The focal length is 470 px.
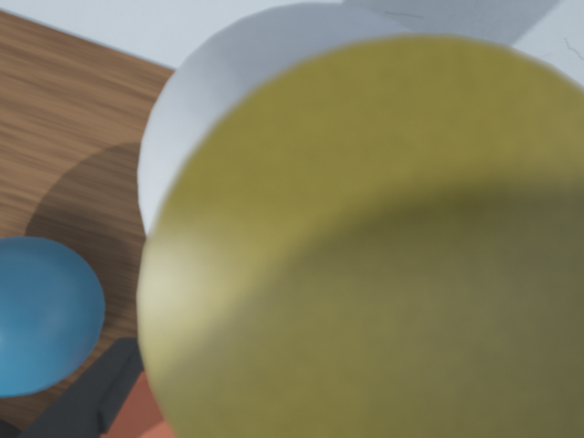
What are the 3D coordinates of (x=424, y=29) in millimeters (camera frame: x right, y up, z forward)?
(62, 89, 222)

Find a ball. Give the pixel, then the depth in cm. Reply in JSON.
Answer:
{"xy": [13, 317], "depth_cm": 17.3}

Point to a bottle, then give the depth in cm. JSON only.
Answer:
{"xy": [394, 239], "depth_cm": 2.5}

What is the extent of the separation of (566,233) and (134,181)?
0.223m

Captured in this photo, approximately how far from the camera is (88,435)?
9.8 cm

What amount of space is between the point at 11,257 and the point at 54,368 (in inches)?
1.82

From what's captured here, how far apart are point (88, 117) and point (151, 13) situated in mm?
56

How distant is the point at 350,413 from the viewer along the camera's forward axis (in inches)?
1.07

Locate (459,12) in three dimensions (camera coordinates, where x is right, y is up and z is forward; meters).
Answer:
(0.078, 0.096, 0.221)

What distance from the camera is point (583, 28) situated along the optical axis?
0.224 meters

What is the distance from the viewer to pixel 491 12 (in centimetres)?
22.1

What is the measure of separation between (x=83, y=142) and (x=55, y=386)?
0.126 m

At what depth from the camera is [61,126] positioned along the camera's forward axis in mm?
223

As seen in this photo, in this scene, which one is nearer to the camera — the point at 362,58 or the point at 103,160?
the point at 362,58

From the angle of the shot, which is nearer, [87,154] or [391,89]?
[391,89]

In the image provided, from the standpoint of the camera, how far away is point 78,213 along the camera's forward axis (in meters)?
0.230

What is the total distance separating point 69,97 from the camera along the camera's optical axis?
8.68 inches

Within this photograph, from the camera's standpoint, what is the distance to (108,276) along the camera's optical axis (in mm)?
236

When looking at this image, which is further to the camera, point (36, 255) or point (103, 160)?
point (103, 160)
